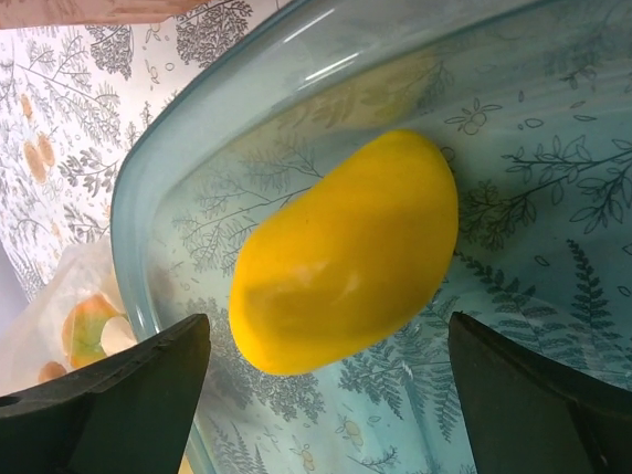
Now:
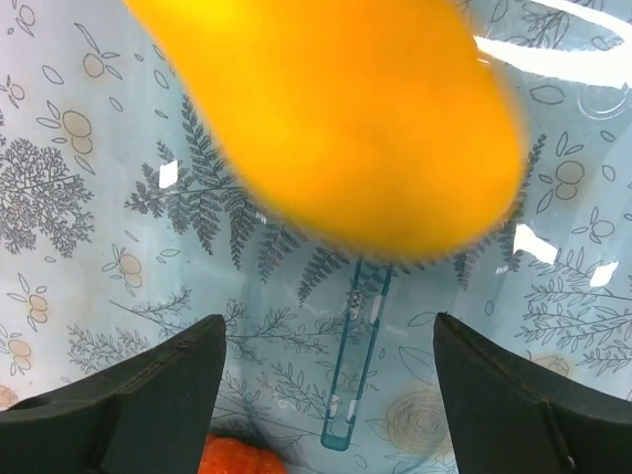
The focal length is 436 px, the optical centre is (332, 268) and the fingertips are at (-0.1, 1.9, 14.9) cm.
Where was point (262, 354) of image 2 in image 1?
out of view
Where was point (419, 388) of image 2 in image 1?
out of view
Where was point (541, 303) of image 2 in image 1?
out of view
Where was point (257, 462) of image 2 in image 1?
out of view
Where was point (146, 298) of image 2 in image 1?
[368, 454]
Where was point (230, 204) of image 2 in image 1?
[403, 380]
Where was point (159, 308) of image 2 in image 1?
[379, 462]
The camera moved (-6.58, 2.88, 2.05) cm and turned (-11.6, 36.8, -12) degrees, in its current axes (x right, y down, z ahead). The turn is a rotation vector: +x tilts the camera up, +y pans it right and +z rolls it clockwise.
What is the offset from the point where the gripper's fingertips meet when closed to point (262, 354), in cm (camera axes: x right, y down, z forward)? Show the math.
In image 1: out of view, so can't triangulate
Estimated depth ≈ 20.0 cm
Right of the camera = (x - centre x) × depth / focal length = (262 - 332) × 20.0 / 436 = -3.2 cm
Down from the camera = (y - centre y) × depth / focal length = (354 - 268) × 20.0 / 436 = 3.9 cm
From the fingertips = (right, down, depth) - fingertips = (-3.2, 3.9, 20.0) - (-0.1, 1.9, 14.9) = (-3.1, 2.0, 5.1) cm
Would the fingertips close on that exact spot? no
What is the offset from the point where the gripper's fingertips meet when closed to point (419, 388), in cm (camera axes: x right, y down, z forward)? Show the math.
In image 1: out of view, so can't triangulate
Estimated depth ≈ 19.3 cm
Right of the camera = (x - centre x) × depth / focal length = (419 - 332) × 19.3 / 436 = 3.9 cm
Down from the camera = (y - centre y) × depth / focal length = (388 - 268) × 19.3 / 436 = 5.3 cm
From the fingertips = (right, down, depth) - fingertips = (3.9, 5.3, 19.3) - (-0.1, 1.9, 14.9) = (4.0, 3.4, 4.4) cm
Would the fingertips close on that exact spot? no
